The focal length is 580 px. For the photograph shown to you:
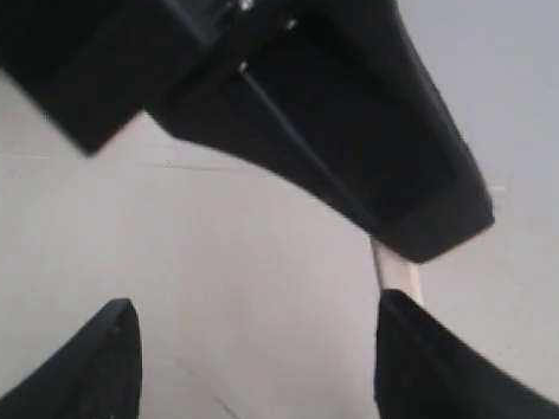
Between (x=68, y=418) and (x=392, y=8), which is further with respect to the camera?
(x=392, y=8)

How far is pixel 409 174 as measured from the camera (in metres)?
0.125

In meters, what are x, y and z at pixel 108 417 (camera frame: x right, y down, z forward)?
(-0.028, 0.034, 0.096)

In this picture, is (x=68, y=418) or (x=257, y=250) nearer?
(x=68, y=418)

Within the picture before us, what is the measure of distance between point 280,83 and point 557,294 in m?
0.454

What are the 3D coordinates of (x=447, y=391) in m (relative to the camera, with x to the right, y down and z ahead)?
(0.023, 0.025, 0.086)

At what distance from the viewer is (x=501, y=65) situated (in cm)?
69.3

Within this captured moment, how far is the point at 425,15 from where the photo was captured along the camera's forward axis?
2.807 ft

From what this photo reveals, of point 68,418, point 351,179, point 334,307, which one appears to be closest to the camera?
point 68,418

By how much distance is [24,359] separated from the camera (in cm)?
33.9

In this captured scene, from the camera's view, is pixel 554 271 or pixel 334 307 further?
pixel 554 271

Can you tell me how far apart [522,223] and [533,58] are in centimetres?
17.8

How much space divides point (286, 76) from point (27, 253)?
0.385 metres

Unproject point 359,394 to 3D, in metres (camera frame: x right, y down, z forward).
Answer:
(0.046, 0.108, 0.353)

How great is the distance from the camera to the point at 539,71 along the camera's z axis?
24.81 inches

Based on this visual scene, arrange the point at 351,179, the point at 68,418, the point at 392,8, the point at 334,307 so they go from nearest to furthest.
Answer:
1. the point at 68,418
2. the point at 392,8
3. the point at 351,179
4. the point at 334,307

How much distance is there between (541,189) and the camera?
0.634m

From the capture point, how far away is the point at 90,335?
0.327 feet

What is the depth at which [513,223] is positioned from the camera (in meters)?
0.616

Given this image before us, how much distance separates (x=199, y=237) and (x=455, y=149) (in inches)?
15.41

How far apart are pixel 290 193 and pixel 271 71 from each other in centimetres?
49.8

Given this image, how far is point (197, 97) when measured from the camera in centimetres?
11.2

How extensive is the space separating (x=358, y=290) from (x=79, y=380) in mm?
384
